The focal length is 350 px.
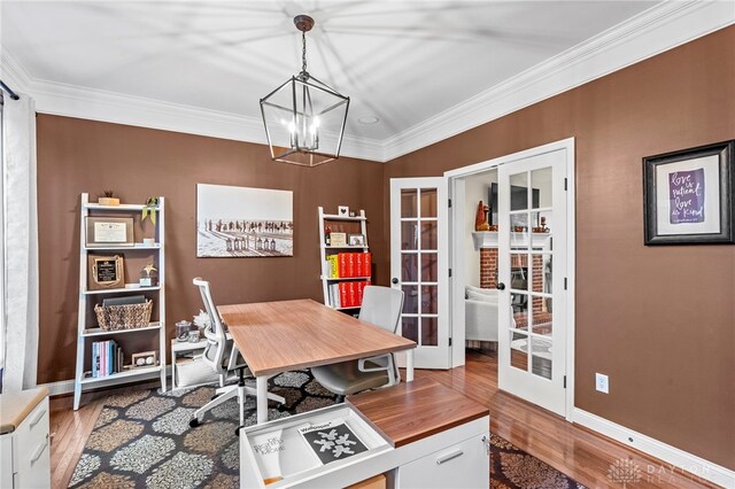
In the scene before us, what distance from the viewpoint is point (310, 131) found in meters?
2.12

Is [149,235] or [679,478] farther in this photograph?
[149,235]

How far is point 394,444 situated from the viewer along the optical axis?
1265 mm

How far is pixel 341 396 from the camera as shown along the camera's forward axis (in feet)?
7.43

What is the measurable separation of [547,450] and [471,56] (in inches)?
107

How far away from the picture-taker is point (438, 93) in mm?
3143

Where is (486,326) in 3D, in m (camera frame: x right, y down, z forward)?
(1.44, 0.99, 4.18)

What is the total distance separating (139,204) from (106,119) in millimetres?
816

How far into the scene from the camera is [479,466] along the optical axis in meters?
1.48

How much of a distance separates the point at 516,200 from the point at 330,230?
6.90 feet

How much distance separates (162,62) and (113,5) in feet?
2.09

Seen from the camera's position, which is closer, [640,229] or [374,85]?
[640,229]

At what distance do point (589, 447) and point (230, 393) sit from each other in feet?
8.20

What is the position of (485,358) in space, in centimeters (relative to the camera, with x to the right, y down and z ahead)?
(137, 133, 402)

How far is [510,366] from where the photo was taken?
302cm

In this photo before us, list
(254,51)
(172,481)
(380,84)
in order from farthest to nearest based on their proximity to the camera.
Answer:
(380,84) → (254,51) → (172,481)

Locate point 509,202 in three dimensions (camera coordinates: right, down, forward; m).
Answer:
(1.24, -0.37, 3.03)

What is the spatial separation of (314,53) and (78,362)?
308 cm

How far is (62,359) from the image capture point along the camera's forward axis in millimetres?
3031

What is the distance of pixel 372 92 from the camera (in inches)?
123

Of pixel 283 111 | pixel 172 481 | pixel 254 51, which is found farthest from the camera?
pixel 283 111

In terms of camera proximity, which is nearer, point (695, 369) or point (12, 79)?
point (695, 369)

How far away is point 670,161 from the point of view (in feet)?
6.67
